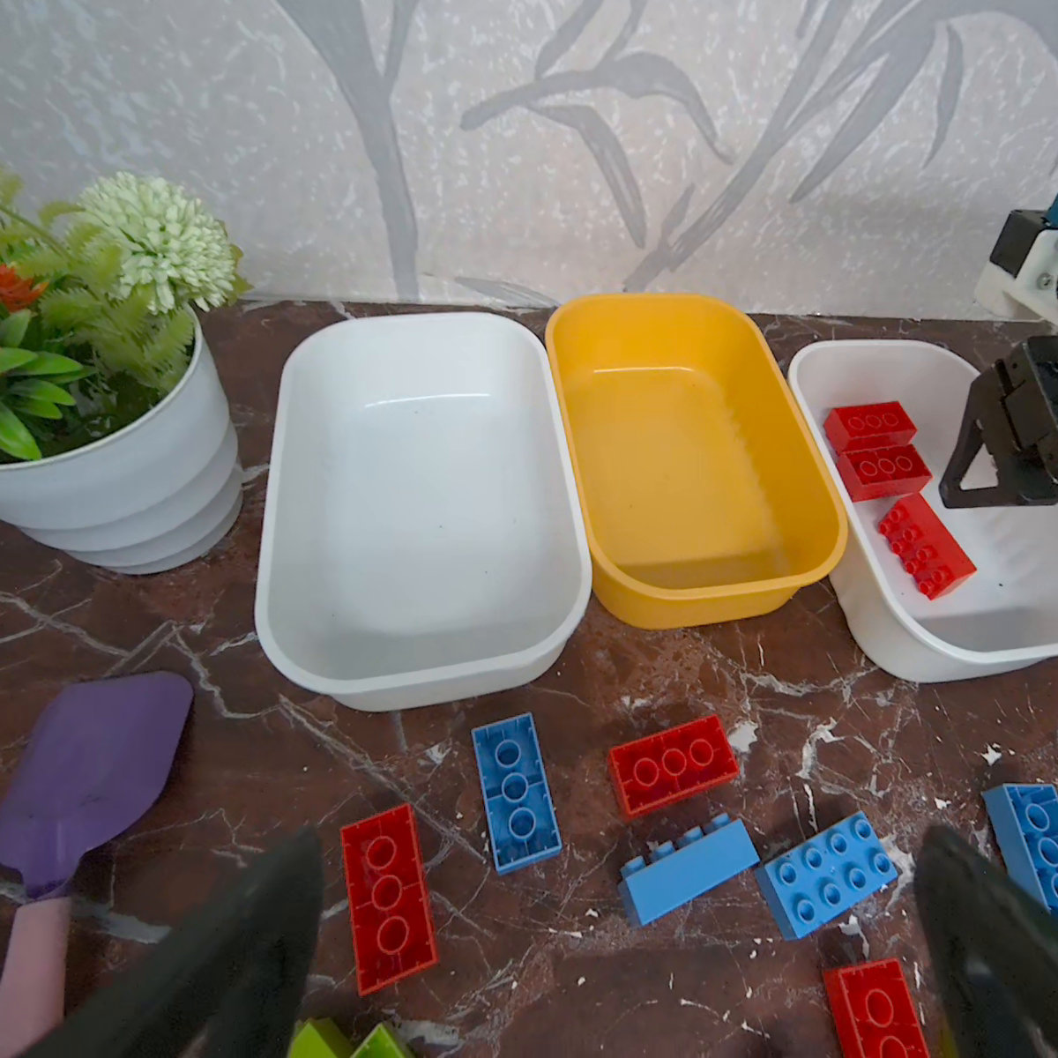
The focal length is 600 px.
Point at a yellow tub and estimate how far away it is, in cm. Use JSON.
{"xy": [700, 472], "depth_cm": 44.8}
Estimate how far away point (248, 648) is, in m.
0.337
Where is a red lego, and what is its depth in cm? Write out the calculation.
Pixel: (383, 846)
Edge pixels: (350, 905), (427, 893)
Span in pixels = √((427 − 350)² + (905 − 893)²) = 78 px
Actual span ≈ 3.4 cm
Distance = focal length × actual span ÷ span in pixels = 600 × 3.4 ÷ 78 = 26.2 cm
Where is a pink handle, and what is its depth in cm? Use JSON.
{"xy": [30, 986], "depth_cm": 23.0}
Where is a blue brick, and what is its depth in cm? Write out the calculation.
Pixel: (711, 853)
Edge pixels: (623, 900), (748, 834)
Span in pixels = √((748 − 623)² + (900 − 834)²) = 141 px
Actual span ≈ 6.7 cm
Distance = focal length × actual span ÷ span in pixels = 600 × 6.7 ÷ 141 = 28.5 cm
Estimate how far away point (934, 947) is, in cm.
8.8
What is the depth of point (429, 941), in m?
0.258
